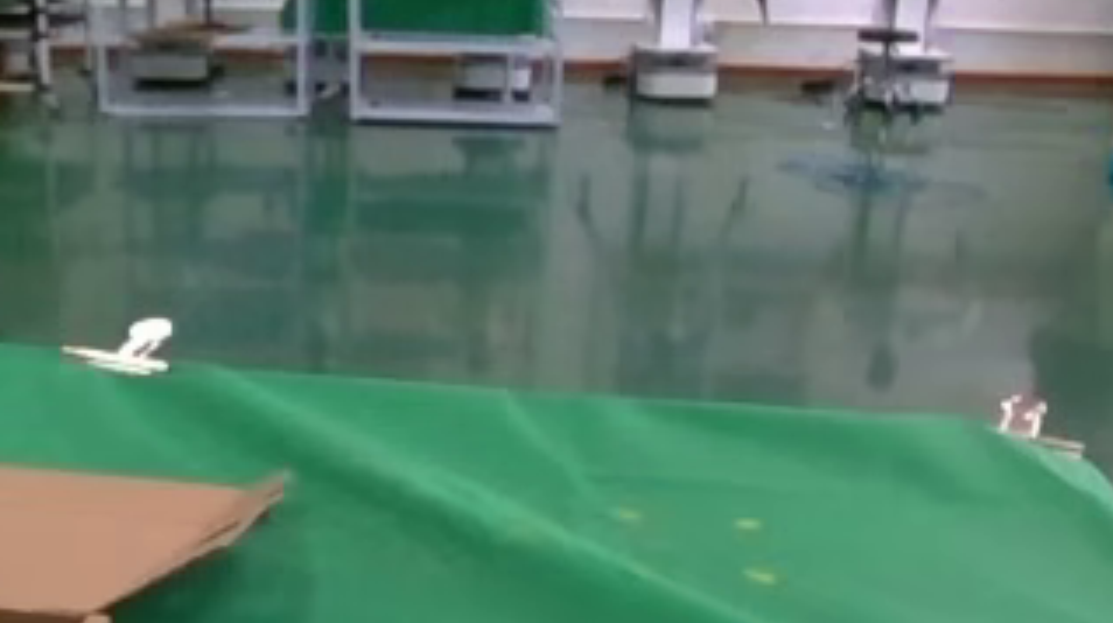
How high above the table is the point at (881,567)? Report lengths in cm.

0.0 centimeters

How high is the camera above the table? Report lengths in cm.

29.8 centimeters

